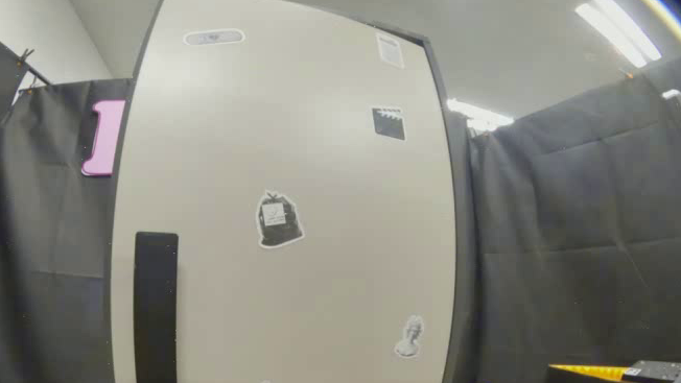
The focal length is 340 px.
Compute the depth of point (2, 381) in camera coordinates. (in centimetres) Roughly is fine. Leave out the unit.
40
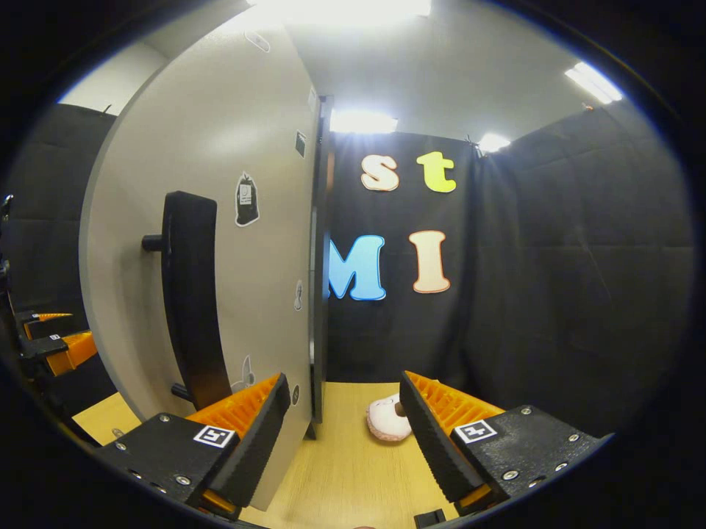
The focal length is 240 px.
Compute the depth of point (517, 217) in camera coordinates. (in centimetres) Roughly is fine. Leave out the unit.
83
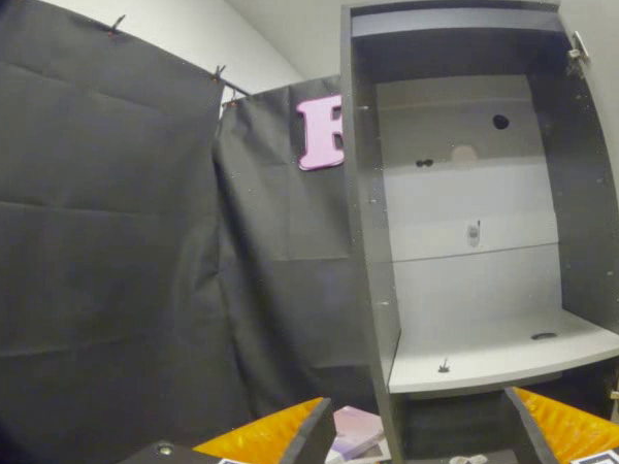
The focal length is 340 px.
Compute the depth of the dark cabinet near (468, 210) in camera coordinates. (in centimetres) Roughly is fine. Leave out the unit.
59
